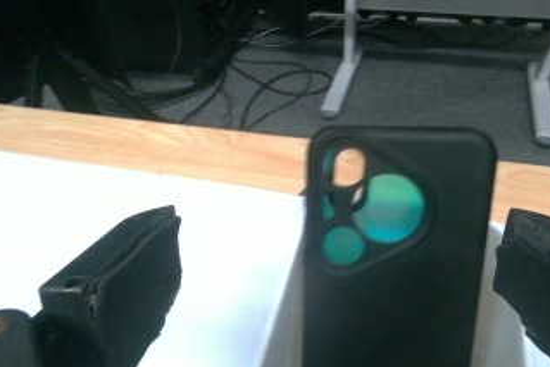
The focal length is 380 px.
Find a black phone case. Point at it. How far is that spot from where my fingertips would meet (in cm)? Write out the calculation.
Where the fingertips would meet: pixel (328, 227), depth ≈ 11.2 cm
Black phone case: pixel (397, 224), depth ≈ 16.0 cm
Ahead = object depth − fingertip depth = 16.0 − 11.2 = 4.8 cm
Right of the fingertips ≈ 3.3 cm
Down from the fingertips ≈ 0.1 cm
Total distance = √(ahead² + right² + down²) = √(4.8² + 3.3² + 0.1²) = 5.8 cm
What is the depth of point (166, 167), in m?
0.38
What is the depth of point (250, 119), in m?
1.46
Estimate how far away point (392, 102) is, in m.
1.47
